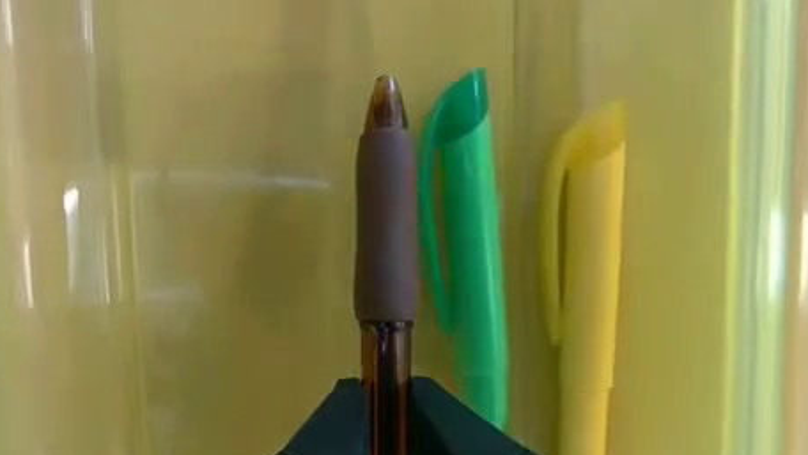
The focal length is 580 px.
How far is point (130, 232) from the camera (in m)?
0.13
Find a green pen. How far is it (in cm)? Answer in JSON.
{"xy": [461, 227], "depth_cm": 11.8}
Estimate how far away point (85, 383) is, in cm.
13.3
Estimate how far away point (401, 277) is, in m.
0.10
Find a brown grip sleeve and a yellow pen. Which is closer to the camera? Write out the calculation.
Brown grip sleeve: at (387, 208), depth: about 10.1 cm
Yellow pen: at (587, 278), depth: about 12.8 cm
Depths: 10.1 < 12.8
Answer: brown grip sleeve
